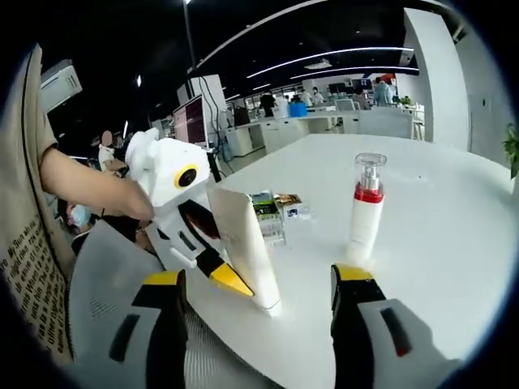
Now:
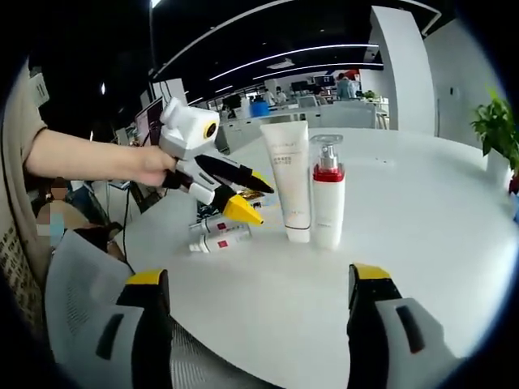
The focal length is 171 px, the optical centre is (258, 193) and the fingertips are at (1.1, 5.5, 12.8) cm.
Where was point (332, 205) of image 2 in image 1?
[368, 224]
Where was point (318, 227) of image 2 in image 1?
[352, 243]
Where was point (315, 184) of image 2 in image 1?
[354, 202]
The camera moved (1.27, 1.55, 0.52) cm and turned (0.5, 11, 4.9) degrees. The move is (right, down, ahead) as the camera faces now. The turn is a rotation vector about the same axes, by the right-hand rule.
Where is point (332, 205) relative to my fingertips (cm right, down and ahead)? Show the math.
Same point in image 1: (368, 224)
Lens distortion: too large to triangulate
Estimated depth ≈ 19.6 cm
Right of the camera ≈ 9.2 cm
Down from the camera ≈ 1.4 cm
From the fingertips = (right, down, depth) - fingertips = (9.2, 1.4, 19.6) - (1.1, 5.5, 12.8) = (8.1, -4.1, 6.8) cm
Between the fingers? no
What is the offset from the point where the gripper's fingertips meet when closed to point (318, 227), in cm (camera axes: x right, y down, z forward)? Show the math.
Same point in image 1: (352, 243)
Lens distortion: too large to triangulate
Estimated depth ≈ 22.7 cm
Right of the camera ≈ 8.4 cm
Down from the camera ≈ 4.7 cm
From the fingertips = (right, down, depth) - fingertips = (8.4, 4.7, 22.7) - (1.1, 5.5, 12.8) = (7.3, -0.8, 9.9) cm
Between the fingers? no
